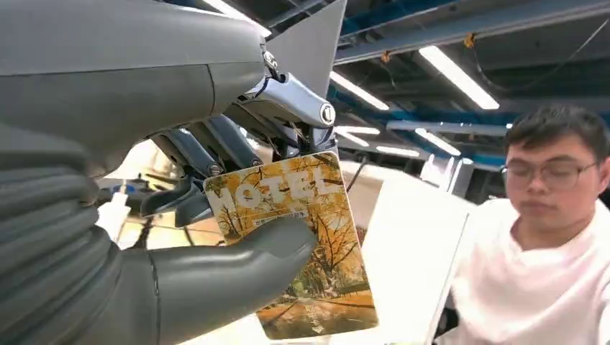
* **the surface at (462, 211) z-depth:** 48 centimetres.
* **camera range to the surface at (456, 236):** 48 centimetres.
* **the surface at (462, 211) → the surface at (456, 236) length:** 4 centimetres.
